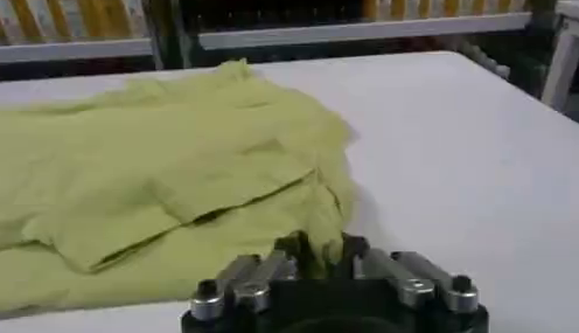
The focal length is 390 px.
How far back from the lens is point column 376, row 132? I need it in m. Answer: About 0.360 m.
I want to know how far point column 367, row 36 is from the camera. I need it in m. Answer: About 1.019 m.
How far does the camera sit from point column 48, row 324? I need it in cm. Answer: About 20.1 cm.
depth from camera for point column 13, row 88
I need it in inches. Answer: About 20.3 in.
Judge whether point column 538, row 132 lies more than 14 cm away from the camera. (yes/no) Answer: Yes.
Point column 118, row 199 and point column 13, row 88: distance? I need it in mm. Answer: About 360 mm.
